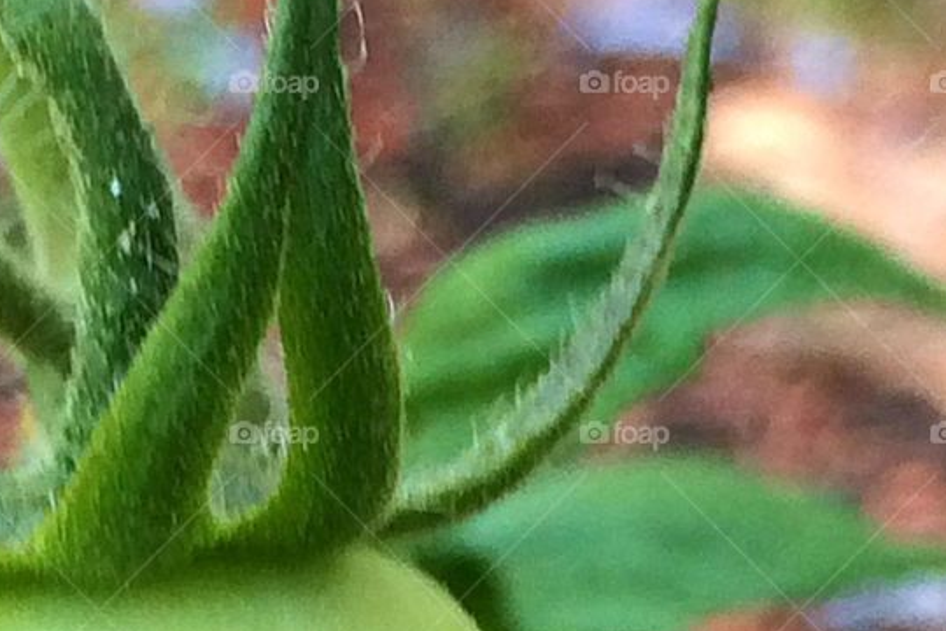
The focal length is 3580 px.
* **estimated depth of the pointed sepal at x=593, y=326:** 0.168 metres.
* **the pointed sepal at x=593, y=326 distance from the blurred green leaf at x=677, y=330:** 0.043 metres.
